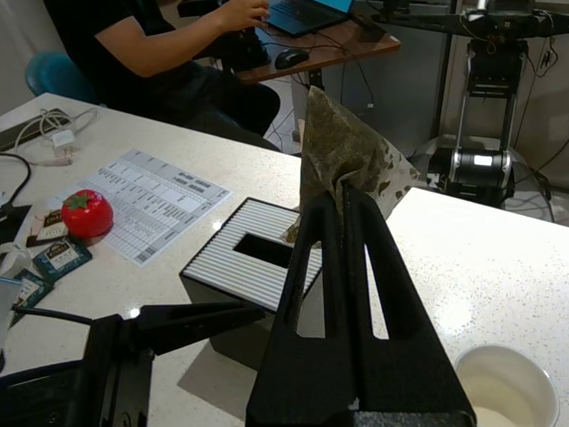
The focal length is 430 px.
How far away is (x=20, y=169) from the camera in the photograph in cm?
90.2

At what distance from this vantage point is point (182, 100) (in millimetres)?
1286

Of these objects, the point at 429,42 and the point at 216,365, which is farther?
the point at 429,42

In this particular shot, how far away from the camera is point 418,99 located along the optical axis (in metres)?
1.678

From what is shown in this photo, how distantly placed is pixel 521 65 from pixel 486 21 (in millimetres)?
169

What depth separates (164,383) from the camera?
20.70 inches

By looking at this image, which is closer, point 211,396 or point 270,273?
point 270,273

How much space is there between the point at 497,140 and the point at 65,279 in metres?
1.471

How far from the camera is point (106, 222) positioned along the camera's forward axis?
0.721 m

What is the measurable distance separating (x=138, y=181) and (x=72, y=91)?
2.429 ft

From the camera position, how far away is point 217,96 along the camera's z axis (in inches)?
53.45

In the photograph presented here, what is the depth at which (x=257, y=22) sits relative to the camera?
1.096 metres

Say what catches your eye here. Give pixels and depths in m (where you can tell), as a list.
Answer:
- printed sheet [154, 200]: 0.791 m
- wet brown tea bag [347, 148]

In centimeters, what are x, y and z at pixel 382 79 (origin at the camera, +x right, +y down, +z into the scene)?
(39.2, -53.3, 167.8)

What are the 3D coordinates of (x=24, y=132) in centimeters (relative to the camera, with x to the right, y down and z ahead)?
(-58.3, -18.3, 98.2)

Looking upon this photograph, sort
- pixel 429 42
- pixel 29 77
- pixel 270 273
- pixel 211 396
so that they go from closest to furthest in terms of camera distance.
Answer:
pixel 270 273, pixel 211 396, pixel 29 77, pixel 429 42

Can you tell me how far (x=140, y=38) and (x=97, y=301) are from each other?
2.418 feet

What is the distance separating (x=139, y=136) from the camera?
0.955 m
